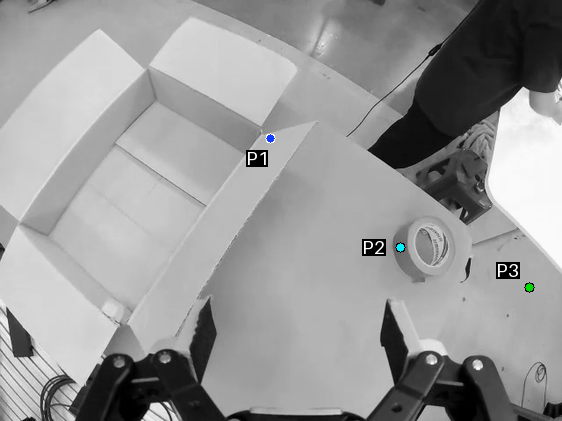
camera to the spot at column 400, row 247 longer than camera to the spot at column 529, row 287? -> No.
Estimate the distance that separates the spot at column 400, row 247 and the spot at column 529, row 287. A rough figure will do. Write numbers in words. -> Six feet.
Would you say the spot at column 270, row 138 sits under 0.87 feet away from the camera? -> No.
